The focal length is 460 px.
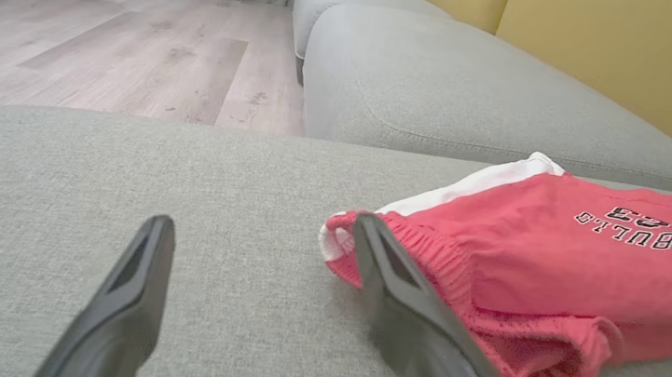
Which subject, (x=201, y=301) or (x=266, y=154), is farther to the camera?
(x=266, y=154)

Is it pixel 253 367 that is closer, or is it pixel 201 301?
pixel 253 367

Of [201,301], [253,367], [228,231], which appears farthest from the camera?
[228,231]

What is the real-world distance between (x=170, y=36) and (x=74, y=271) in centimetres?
211.2

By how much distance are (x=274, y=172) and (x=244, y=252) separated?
0.106 m

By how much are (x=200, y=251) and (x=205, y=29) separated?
7.712ft

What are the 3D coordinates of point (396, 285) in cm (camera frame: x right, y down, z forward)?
(1.1, 1.8, 8.6)

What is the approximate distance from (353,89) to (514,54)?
512mm

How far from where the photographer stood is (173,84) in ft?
5.069

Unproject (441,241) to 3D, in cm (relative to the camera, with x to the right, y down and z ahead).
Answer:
(4.3, 2.2, 20.2)

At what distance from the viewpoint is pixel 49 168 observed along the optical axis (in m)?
0.291

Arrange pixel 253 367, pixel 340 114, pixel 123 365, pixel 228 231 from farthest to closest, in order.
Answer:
pixel 340 114
pixel 228 231
pixel 253 367
pixel 123 365

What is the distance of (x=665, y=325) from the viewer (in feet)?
0.758

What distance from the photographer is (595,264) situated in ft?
0.709

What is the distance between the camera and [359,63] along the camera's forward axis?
34.29 inches

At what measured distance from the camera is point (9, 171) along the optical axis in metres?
0.280

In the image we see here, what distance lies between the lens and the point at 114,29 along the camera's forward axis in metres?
2.027

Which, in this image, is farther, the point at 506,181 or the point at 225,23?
the point at 225,23

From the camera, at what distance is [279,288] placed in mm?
235

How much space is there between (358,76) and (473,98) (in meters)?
0.199

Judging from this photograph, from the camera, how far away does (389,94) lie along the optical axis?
2.345ft

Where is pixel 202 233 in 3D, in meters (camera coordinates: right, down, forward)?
(-0.078, 0.026, 0.260)

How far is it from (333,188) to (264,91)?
1.396m
